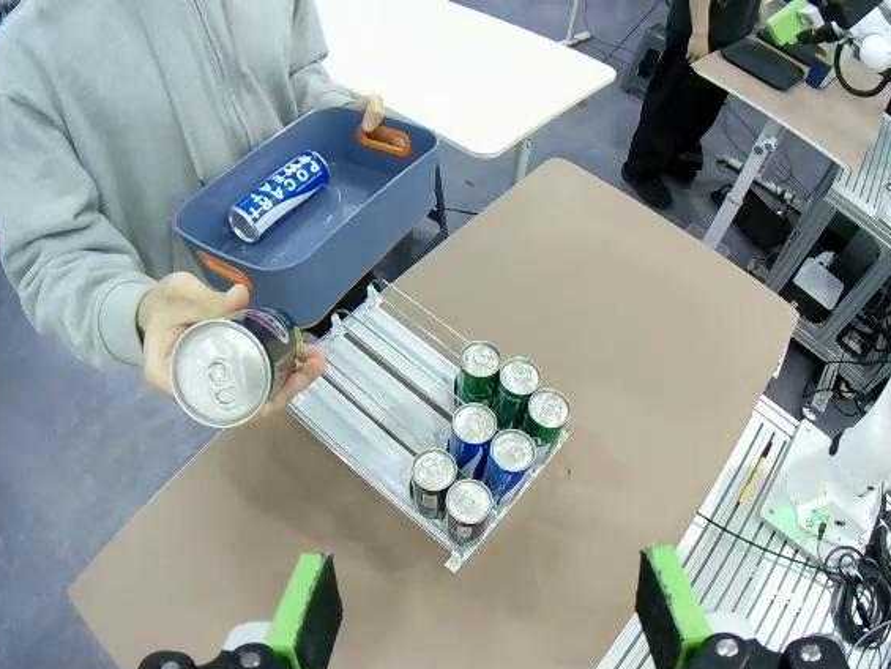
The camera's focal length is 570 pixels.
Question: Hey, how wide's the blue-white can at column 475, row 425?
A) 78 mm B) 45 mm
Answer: B

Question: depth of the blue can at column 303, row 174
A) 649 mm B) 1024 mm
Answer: A

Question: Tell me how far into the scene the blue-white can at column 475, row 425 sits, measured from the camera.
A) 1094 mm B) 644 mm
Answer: B

